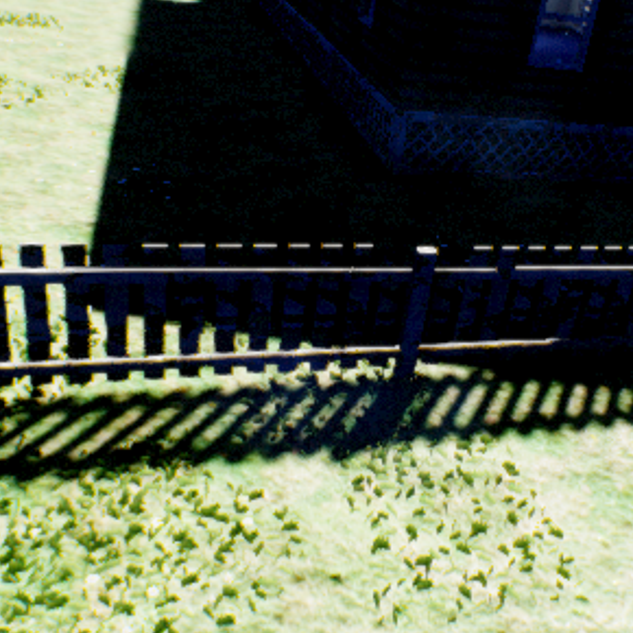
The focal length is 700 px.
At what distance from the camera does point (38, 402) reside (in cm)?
582

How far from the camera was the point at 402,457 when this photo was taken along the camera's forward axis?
18.3 feet

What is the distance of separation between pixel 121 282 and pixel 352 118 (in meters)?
9.21

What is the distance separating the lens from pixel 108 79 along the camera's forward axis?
14424 millimetres

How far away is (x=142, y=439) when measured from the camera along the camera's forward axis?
5576mm

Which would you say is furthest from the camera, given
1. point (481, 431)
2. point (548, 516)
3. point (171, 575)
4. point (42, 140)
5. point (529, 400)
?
point (42, 140)

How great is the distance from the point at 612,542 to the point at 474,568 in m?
1.10

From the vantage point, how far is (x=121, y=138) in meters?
11.4

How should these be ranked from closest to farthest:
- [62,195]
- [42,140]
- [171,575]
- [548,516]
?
[171,575]
[548,516]
[62,195]
[42,140]

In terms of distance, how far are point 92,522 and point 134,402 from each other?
127 cm

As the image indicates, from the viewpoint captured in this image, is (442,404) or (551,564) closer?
(551,564)

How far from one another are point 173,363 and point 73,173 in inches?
199

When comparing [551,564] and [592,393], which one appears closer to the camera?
[551,564]

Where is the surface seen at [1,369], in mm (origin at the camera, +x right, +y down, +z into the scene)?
(-2340, 367, 5740)

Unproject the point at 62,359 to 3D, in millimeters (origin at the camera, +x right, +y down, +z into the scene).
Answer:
(-2096, 320, 6316)

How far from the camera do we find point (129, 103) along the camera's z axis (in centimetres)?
1313

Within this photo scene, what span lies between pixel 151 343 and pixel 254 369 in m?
0.89

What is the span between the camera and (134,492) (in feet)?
16.5

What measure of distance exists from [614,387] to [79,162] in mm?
7825

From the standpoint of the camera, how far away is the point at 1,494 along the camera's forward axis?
505cm

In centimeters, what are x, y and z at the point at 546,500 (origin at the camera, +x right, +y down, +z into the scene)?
(177, 139, 529)

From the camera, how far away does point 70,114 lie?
1218 centimetres

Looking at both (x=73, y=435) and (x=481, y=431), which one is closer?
(x=73, y=435)
